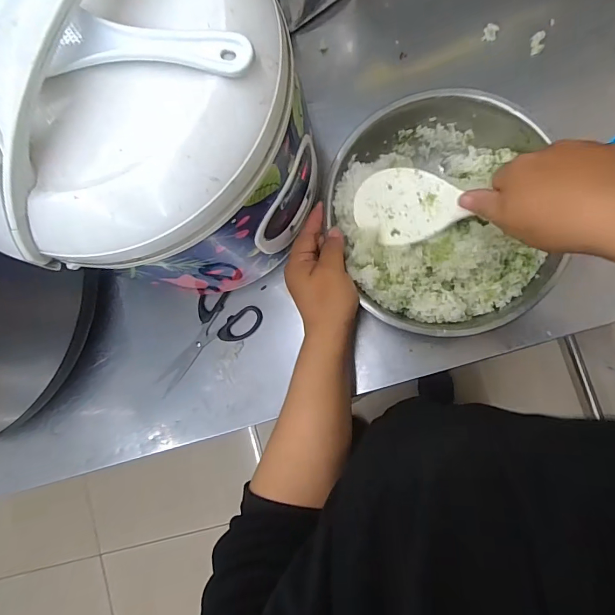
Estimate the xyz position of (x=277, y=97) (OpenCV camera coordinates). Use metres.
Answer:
(-0.019, -0.133, 0.267)

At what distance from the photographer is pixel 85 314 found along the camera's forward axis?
1.500 ft

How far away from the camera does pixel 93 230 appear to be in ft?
0.847

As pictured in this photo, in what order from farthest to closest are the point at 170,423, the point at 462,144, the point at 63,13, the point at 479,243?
1. the point at 170,423
2. the point at 462,144
3. the point at 479,243
4. the point at 63,13

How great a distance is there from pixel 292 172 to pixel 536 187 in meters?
0.169

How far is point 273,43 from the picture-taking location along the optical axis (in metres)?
0.260

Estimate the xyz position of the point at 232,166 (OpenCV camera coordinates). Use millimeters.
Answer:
(-46, -86, 257)

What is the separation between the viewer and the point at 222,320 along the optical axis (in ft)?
1.567

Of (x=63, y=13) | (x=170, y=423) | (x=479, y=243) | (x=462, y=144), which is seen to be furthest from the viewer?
(x=170, y=423)

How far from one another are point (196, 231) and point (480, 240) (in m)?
0.236

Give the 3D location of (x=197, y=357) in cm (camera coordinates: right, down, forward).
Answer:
(-12.5, 5.7, 47.9)

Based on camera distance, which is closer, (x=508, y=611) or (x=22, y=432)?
(x=508, y=611)

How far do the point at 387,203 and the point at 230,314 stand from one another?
214 mm

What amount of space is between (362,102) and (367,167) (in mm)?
226

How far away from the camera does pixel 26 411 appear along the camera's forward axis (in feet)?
1.538

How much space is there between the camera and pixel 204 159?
0.817 feet

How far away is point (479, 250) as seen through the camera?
0.361 meters

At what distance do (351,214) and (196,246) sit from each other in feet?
0.511

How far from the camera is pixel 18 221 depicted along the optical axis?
254 mm

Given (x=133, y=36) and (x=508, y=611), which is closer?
(x=133, y=36)

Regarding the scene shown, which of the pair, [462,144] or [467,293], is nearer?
[467,293]

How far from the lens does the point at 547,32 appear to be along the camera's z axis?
45.8cm

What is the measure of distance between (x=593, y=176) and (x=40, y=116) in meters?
0.319
